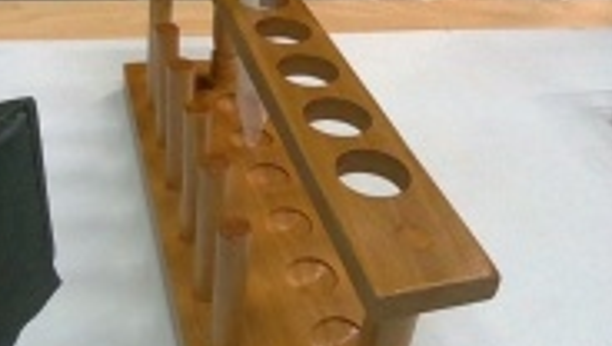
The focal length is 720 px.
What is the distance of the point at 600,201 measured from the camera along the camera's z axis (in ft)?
1.192

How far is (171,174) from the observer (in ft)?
0.973

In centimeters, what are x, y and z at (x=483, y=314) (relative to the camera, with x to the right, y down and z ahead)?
(7.1, 5.6, 29.2)

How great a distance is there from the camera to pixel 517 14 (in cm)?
59.6

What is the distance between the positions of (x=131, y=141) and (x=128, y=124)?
0.52 inches

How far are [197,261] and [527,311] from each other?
0.137 m

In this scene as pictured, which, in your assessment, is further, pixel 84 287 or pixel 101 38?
pixel 101 38

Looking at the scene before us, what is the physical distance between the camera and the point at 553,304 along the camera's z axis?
30.1 cm

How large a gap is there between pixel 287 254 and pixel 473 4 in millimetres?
393

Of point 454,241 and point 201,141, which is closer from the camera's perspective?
point 454,241

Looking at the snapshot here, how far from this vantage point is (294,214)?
0.990 feet

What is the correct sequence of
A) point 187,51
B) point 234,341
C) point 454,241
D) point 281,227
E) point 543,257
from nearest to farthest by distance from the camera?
1. point 454,241
2. point 234,341
3. point 281,227
4. point 543,257
5. point 187,51

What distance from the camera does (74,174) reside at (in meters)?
0.327

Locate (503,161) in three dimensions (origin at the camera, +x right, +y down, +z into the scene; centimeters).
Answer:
(10.5, -0.7, 38.1)

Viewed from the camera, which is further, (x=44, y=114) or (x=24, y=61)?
(x=24, y=61)

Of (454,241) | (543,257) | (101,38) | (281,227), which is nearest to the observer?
(454,241)

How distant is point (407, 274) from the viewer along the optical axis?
0.592ft

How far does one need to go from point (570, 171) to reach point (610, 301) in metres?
0.093

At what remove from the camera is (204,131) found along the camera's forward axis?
24.8cm

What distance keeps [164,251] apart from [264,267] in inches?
1.50

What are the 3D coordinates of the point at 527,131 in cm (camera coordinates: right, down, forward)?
(12.6, -2.4, 40.9)

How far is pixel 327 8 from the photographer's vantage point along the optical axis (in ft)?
1.807

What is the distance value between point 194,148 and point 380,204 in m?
0.079
